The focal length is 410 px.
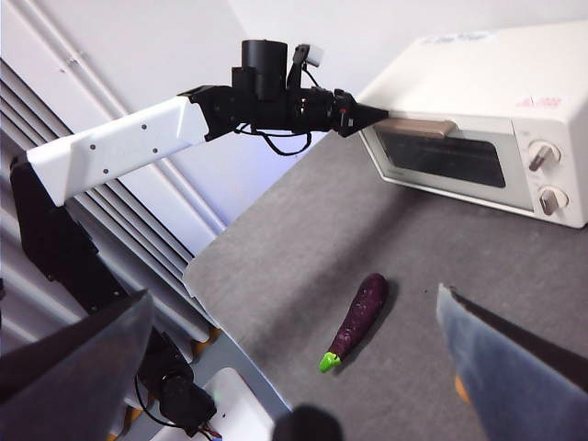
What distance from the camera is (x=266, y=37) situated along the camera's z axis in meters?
1.45

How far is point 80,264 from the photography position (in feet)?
1.68

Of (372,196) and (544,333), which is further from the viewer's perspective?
(372,196)

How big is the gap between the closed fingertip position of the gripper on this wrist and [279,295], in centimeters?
64.2

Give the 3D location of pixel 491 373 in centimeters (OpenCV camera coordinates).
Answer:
(4.8, 3.9, 10.5)

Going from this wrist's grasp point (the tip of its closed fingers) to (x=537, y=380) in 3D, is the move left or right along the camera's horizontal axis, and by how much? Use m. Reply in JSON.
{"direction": "right", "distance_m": 0.050}

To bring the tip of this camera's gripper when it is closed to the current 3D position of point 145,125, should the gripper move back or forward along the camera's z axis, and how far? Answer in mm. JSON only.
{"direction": "forward", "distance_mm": 351}

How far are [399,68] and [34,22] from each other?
3.551ft

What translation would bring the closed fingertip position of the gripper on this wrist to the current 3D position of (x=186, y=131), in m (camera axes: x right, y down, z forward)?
(-0.140, -0.133, 0.373)

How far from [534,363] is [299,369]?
0.58m

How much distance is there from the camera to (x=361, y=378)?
1.879ft

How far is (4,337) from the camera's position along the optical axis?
55.51 inches

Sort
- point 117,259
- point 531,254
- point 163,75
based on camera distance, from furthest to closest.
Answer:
1. point 117,259
2. point 163,75
3. point 531,254

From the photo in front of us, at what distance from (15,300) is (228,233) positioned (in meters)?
0.92

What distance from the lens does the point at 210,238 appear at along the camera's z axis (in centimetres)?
169.2

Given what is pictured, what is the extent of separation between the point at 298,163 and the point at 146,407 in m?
0.67

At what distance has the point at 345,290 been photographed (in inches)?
27.43

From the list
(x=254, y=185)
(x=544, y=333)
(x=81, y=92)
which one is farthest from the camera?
(x=254, y=185)

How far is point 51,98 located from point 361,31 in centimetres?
93.9

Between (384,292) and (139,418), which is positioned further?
(139,418)

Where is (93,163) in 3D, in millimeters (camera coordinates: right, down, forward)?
(-236, -63, 472)

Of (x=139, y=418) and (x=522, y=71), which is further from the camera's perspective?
(x=139, y=418)

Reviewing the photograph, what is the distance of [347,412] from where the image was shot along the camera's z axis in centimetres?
54.7

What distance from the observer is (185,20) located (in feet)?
4.58

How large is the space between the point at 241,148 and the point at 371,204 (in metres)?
0.95

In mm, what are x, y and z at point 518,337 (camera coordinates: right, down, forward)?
(52, 28, 100)

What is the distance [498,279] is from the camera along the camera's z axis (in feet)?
1.89
